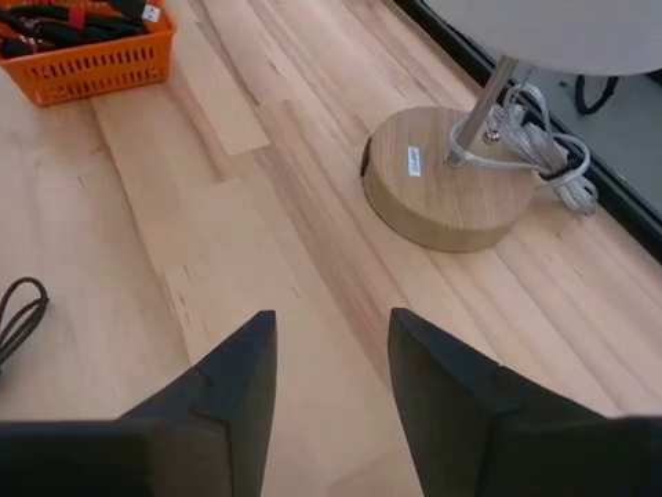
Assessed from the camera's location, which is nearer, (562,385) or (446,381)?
(446,381)

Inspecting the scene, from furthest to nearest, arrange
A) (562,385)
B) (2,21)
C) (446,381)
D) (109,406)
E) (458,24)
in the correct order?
(2,21)
(562,385)
(109,406)
(458,24)
(446,381)

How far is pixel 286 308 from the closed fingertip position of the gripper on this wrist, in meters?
0.217

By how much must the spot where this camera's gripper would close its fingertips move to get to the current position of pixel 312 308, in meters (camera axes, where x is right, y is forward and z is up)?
(-0.016, 0.216, -0.024)

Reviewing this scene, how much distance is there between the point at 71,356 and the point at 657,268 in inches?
18.39

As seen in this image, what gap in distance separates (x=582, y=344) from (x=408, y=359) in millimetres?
312

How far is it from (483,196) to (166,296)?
0.842 ft

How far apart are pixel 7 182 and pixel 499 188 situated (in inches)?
15.72

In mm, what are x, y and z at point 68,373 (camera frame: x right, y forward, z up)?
(-168, 270, -80)

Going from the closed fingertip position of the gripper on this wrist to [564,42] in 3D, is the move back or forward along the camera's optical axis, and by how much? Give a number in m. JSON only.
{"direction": "forward", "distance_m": 0.105}

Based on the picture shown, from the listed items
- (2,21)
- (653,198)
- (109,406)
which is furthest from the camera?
(653,198)

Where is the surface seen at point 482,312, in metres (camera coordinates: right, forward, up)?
(0.114, 0.348, -0.049)

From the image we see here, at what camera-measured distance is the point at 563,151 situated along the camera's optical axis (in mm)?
388

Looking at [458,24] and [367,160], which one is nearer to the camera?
[458,24]

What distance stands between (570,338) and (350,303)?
0.550 feet

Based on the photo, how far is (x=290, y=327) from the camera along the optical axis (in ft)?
1.032

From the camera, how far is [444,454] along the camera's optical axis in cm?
7.8

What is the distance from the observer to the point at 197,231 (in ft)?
1.129

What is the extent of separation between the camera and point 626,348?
0.353 m

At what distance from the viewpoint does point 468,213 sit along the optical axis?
1.169 feet

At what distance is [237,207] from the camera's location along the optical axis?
1.191 feet

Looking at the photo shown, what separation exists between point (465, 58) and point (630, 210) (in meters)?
0.235

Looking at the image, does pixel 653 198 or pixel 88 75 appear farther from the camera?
pixel 653 198

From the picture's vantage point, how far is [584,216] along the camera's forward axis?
16.62 inches

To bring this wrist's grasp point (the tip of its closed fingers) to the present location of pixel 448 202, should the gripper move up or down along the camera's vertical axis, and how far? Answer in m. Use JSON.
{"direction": "up", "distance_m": 0.055}

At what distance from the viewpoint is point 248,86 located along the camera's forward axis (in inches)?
17.57

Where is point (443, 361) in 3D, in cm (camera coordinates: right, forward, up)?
(1.9, 7.9, -1.9)
